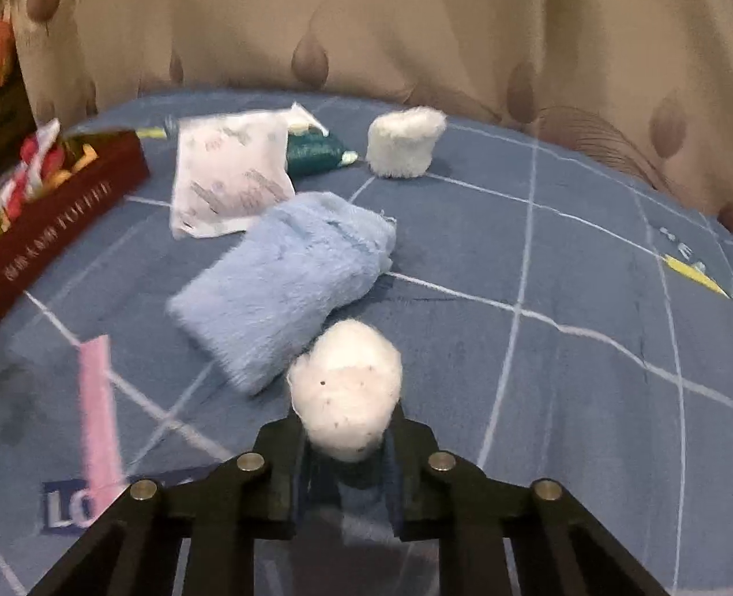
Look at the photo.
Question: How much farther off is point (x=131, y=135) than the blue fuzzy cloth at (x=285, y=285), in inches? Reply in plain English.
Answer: Behind the blue fuzzy cloth at (x=285, y=285), at a greater camera distance, sits point (x=131, y=135), by 3.8 inches.

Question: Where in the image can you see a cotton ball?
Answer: (x=345, y=392)

